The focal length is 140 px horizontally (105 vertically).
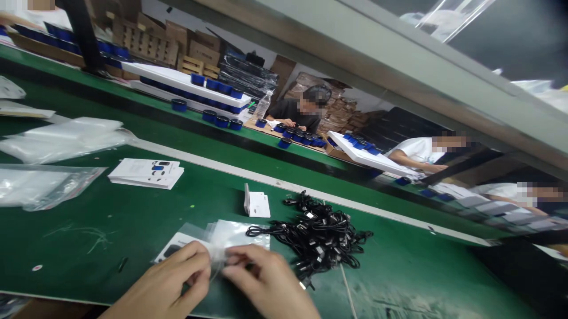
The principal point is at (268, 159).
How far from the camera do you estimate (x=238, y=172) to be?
0.412m

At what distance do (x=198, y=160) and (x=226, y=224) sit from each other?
235 millimetres

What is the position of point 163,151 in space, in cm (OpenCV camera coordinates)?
(-29.0, -3.1, 38.4)

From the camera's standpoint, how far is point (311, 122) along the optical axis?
114.0 cm

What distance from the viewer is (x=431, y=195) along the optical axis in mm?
974

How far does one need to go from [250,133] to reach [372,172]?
789 millimetres

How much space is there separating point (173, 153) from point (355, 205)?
0.620 m

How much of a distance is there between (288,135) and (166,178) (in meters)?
0.670

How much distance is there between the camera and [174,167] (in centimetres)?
33.5

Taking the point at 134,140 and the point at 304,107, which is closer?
the point at 134,140

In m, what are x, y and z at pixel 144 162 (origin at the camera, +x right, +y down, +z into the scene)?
(-0.283, 0.009, 0.318)

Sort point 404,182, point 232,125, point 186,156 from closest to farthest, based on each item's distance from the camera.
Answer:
1. point 186,156
2. point 232,125
3. point 404,182

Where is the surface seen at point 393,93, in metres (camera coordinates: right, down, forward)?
(0.482, -0.339, 0.534)

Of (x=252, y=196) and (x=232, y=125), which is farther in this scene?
(x=232, y=125)

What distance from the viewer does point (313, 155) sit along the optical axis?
74.6 cm

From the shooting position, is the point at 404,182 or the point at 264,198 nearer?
the point at 264,198

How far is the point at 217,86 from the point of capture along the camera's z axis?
669 mm

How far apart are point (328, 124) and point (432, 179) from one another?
11.666 ft

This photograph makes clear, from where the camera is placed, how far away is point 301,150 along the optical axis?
2.433 ft

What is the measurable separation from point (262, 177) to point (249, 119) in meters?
0.629

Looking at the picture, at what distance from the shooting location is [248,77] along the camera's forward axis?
7.352 feet

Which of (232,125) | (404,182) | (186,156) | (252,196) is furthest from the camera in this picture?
(404,182)

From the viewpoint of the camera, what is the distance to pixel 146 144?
1.240ft
